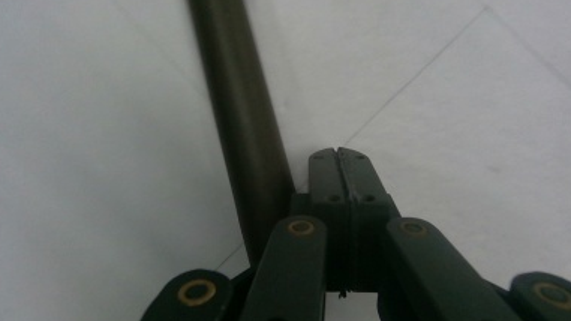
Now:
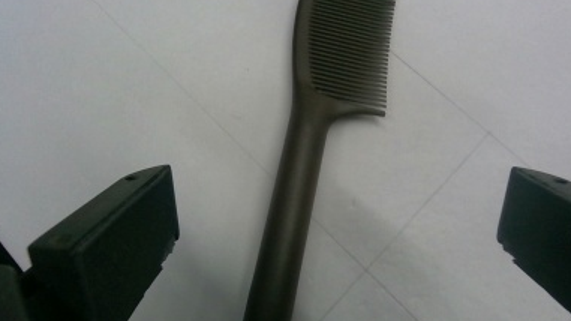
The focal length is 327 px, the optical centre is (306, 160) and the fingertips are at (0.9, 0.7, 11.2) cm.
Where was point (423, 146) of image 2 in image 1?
[389, 25]
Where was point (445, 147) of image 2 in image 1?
[421, 28]
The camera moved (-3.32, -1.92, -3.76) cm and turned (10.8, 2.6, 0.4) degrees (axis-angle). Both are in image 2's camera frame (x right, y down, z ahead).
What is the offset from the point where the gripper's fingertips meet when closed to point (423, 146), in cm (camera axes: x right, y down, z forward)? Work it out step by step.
Same point in image 1: (389, 25)
Lens distortion: small
Corrected for the turn = (389, 25) rotated by (-10.8, -2.6, -0.4) degrees = (368, 93)
Shift in x = 368 - 423 = -55 px
Pixels from centre = 368 - 306 = 62 px
Depth = (focal length * move right - pixels from centre * move ahead) / shift = (327 * (-3.32) - 62 * (-3.76)) / (-55) = (-1085.64 - (-233.12)) / (-55) = -852.52 / (-55) = 15.5 cm
Right of the camera = (x - centre x) * depth / focal length = (423 - 306) * 15.5 / 327 = 5.5 cm
Down from the camera = (y - centre y) * depth / focal length = (146 - 160) * 15.5 / 327 = -0.7 cm
From the fingertips = (right, down, depth) - fingertips = (5.5, -0.7, 15.5) - (0.9, 0.7, 11.2) = (4.6, -1.4, 4.3) cm
Between the fingers? no
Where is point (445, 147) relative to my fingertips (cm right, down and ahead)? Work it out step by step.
Same point in image 1: (421, 28)
Lens distortion: small
Corrected for the turn = (421, 28) rotated by (-10.8, -2.6, -0.4) degrees = (398, 96)
Shift in y = 96 - 147 = -51 px
Pixels from centre = 96 - 160 = -64 px
Depth = (focal length * move down - pixels from centre * move ahead) / shift = (327 * (-1.92) - (-64) * (-3.76)) / (-51) = (-627.84 - 240.64) / (-51) = -868.48 / (-51) = 17.0 cm
Right of the camera = (x - centre x) * depth / focal length = (445 - 306) * 17.0 / 327 = 7.2 cm
Down from the camera = (y - centre y) * depth / focal length = (147 - 160) * 17.0 / 327 = -0.7 cm
From the fingertips = (right, down, depth) - fingertips = (7.2, -0.7, 17.0) - (0.9, 0.7, 11.2) = (6.3, -1.4, 5.8) cm
Between the fingers? no
